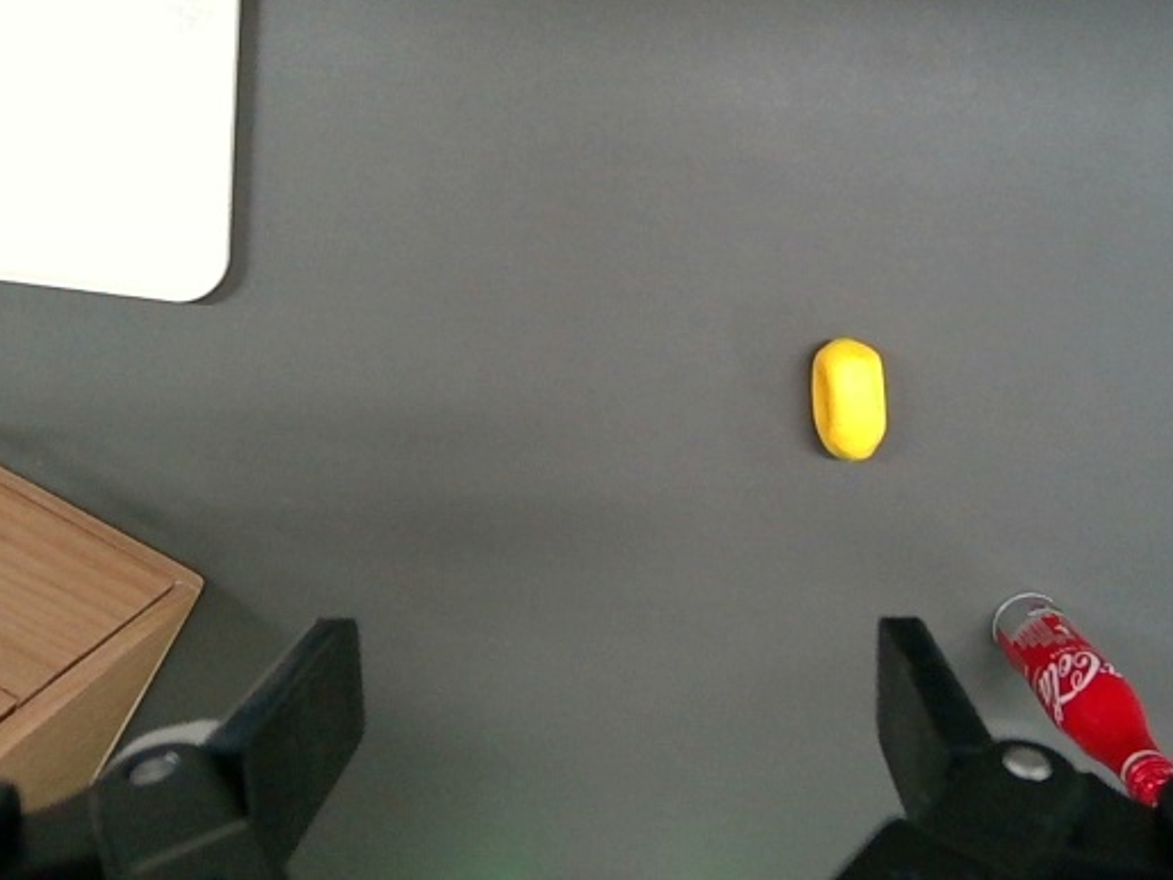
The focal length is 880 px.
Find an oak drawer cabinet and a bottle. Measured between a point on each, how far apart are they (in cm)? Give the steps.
Oak drawer cabinet: pixel (19, 618), depth ≈ 50.4 cm
Bottle: pixel (1076, 696), depth ≈ 52.6 cm
Offset across the image ≈ 62.5 cm
Depth offset = 52.6 - 50.4 = 2.2 cm
Total distance = √(offset across the image² + depth offset²) = √(62.5² + 2.2²) = 62.5 cm
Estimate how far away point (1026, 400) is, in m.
0.61
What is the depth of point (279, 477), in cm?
61.5
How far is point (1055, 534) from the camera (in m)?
0.63
